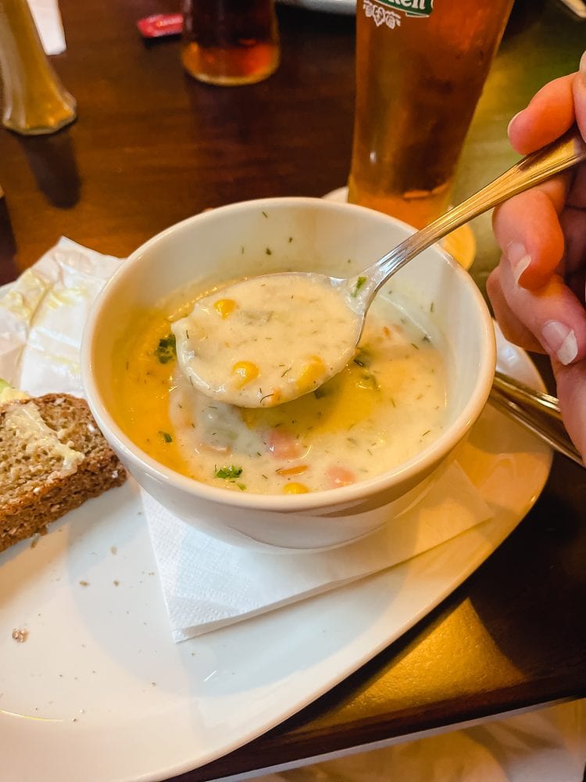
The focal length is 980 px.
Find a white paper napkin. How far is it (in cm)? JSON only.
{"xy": [293, 576], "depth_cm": 29.4}
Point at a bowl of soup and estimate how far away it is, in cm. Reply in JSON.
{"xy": [304, 435], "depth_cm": 30.2}
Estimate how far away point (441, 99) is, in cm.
37.6
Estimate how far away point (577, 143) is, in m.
0.309
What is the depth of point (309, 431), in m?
0.303
